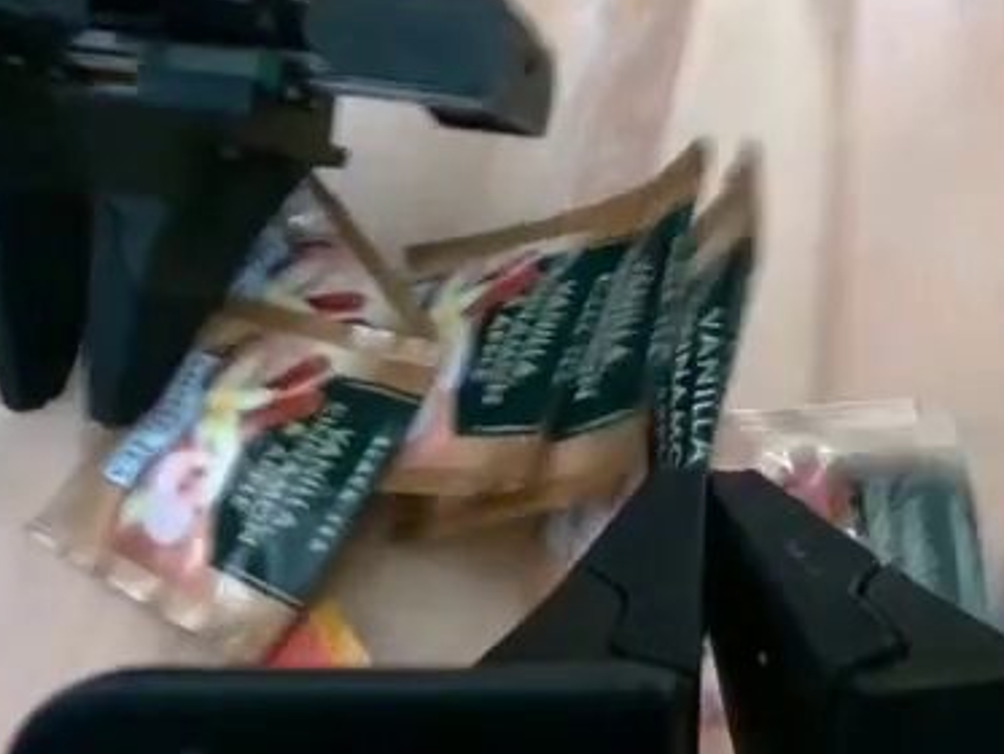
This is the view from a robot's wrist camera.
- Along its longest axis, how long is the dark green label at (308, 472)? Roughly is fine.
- 44 millimeters.
